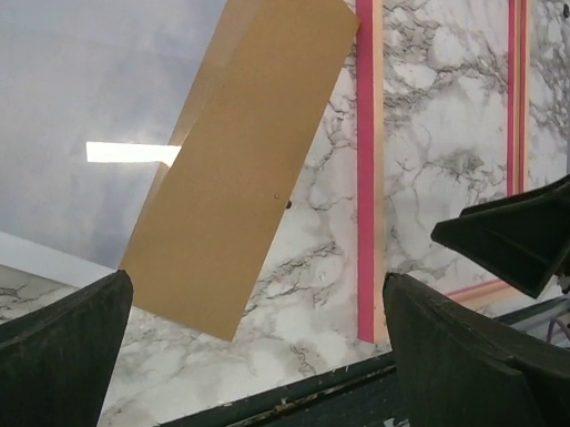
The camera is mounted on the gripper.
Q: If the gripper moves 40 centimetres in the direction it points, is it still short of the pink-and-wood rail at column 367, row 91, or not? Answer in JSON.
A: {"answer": false}
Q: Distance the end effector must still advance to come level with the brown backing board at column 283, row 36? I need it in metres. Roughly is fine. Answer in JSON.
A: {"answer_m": 0.25}
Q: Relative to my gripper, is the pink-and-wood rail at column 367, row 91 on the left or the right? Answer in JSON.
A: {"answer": "right"}
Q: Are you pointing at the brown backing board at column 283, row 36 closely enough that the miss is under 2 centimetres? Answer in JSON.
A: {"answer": false}
